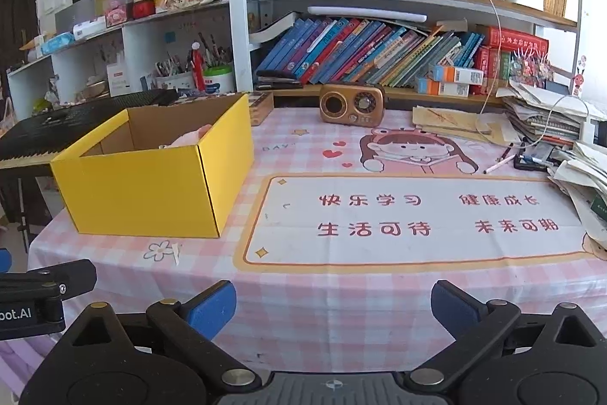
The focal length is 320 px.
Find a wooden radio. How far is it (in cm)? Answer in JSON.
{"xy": [347, 104], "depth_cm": 64.1}
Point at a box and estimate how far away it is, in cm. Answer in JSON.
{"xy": [120, 186], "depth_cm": 31.3}
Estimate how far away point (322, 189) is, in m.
0.45
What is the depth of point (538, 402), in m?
0.04
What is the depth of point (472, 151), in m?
0.57
